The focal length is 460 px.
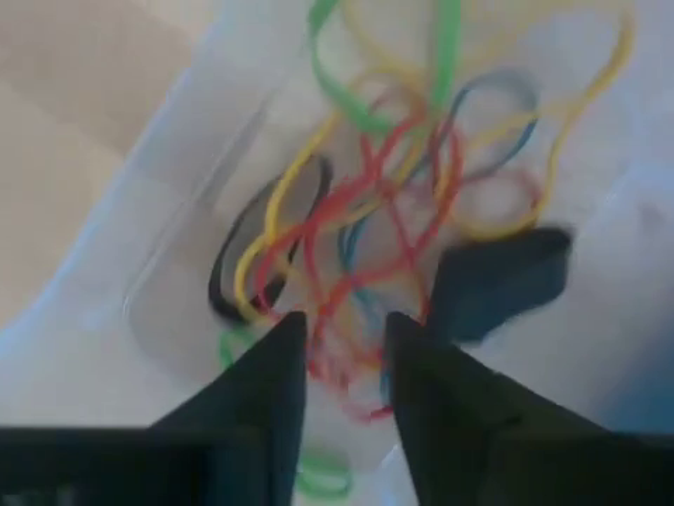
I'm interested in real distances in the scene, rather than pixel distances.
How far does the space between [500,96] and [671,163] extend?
6.4cm

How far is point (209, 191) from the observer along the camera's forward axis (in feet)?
0.519

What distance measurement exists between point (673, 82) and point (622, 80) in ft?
0.054

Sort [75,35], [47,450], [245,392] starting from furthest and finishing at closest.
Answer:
1. [75,35]
2. [245,392]
3. [47,450]

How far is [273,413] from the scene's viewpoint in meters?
0.064

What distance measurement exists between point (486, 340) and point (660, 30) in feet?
0.382

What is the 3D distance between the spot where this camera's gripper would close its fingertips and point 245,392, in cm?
4.9

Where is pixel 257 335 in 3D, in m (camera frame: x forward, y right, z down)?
(0.170, -0.030, 0.031)

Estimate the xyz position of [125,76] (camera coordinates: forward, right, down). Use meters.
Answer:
(0.149, -0.072, -0.060)

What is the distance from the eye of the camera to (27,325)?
0.544 feet

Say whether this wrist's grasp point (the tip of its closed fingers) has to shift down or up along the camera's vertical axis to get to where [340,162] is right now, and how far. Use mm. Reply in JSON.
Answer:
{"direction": "up", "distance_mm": 49}

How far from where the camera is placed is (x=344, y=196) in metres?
0.157

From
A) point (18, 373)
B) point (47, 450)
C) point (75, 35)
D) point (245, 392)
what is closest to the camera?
point (47, 450)

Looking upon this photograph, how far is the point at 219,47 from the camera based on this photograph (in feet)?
0.488

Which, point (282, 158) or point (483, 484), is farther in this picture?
point (282, 158)

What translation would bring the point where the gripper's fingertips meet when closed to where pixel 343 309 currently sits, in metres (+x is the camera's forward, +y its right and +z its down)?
(0.055, -0.001, 0.002)

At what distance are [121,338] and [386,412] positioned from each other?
0.105 meters

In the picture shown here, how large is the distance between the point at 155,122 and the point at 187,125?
1.1 centimetres

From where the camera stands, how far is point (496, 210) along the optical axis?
0.162m

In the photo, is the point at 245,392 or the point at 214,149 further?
the point at 214,149

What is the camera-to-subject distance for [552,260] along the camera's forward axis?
0.150m

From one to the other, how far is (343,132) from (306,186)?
22 millimetres

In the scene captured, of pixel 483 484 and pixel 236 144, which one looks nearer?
pixel 483 484

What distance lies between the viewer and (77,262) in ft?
0.530

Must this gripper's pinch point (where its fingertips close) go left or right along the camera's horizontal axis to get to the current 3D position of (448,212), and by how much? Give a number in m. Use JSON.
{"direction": "right", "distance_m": 0.036}

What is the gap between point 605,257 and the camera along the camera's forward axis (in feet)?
0.554

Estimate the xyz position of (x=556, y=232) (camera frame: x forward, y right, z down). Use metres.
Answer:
(0.159, 0.073, -0.007)
